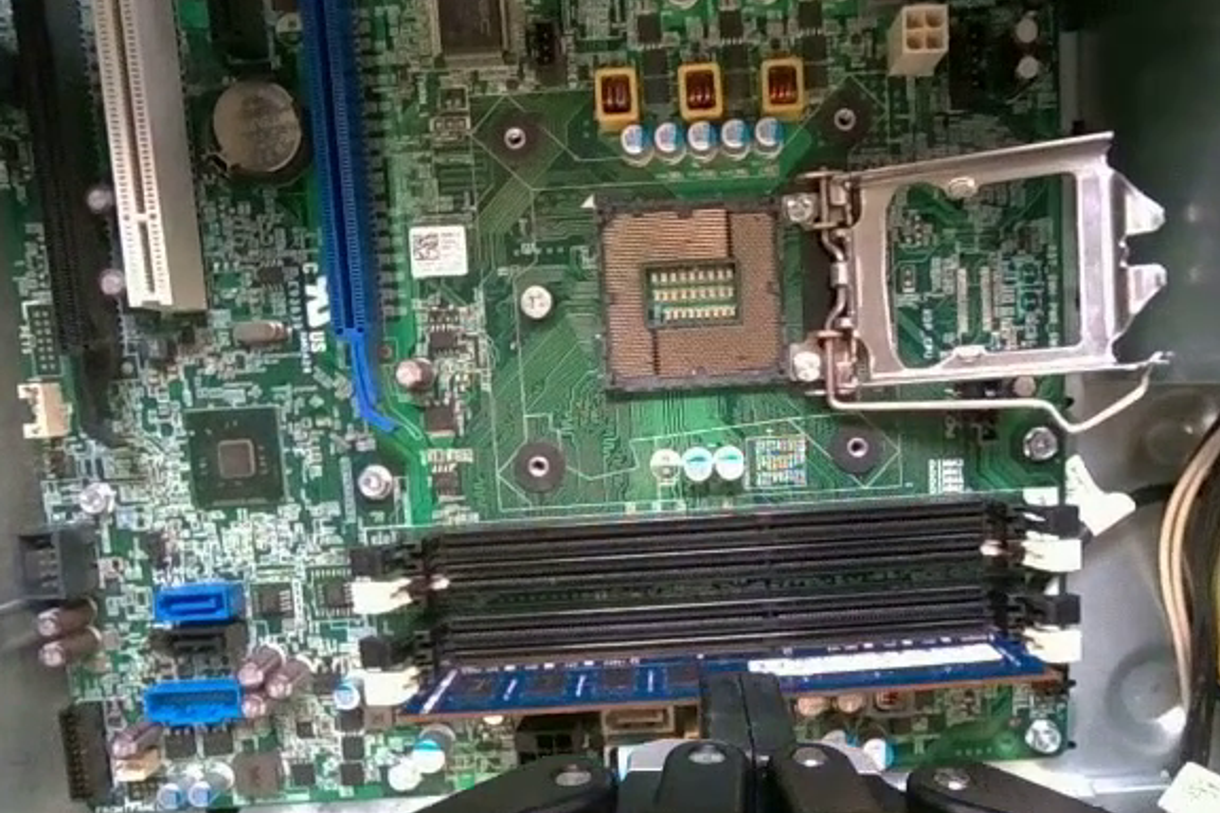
Input: Given that the green motherboard at 589,134 won't move, must the white connector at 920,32 go left or right to reach it?
Output: left
Input: width of the white connector more than 3 centimeters?
Output: no
